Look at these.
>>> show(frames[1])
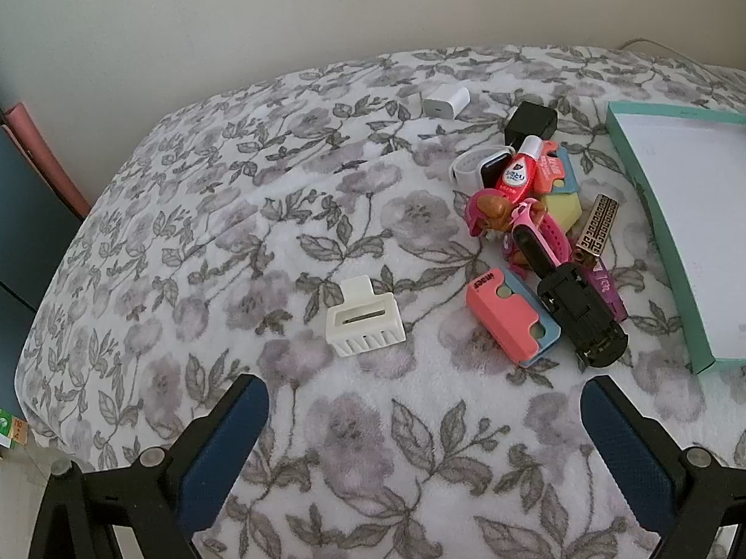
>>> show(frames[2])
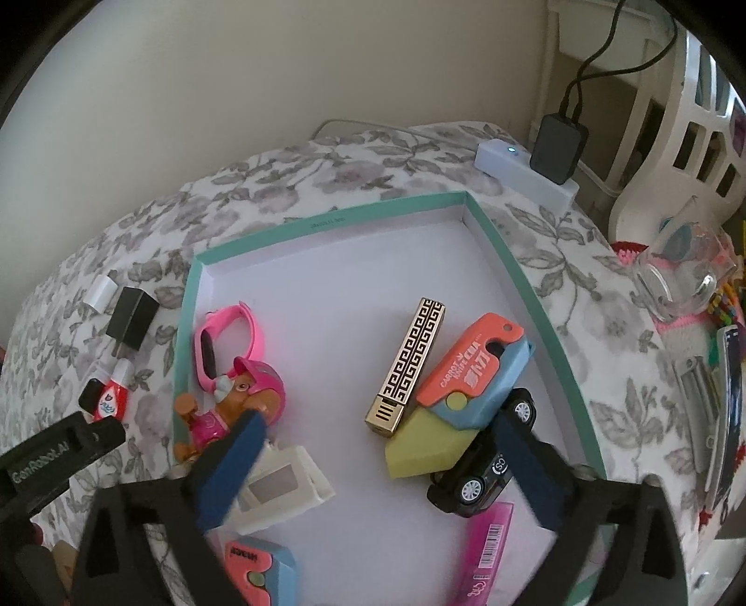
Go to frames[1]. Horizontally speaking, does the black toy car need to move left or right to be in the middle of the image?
left

